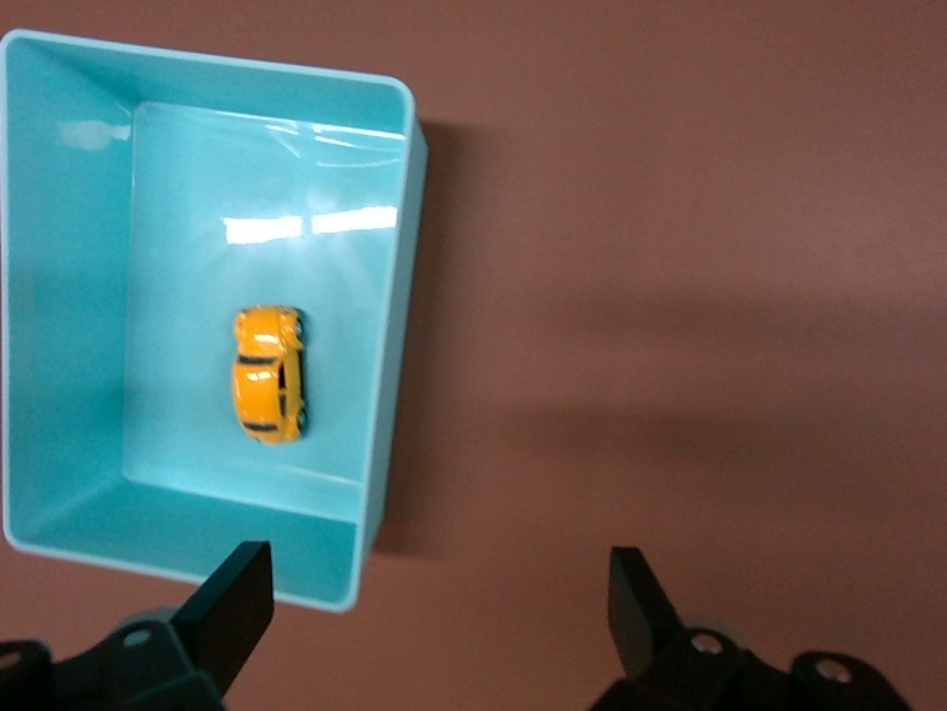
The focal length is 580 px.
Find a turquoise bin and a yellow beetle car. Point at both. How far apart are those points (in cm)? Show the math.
Turquoise bin: pixel (185, 188), depth ≈ 42.7 cm
Yellow beetle car: pixel (268, 366), depth ≈ 41.4 cm
Gap across the image ≈ 14.9 cm
Depth gap = 42.7 - 41.4 = 1.3 cm
Straight-line distance = √(gap across the image² + depth gap²) = √(14.9² + 1.3²) = 15.0 cm
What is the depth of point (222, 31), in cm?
40.5
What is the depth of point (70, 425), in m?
0.411
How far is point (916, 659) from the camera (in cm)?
44.2
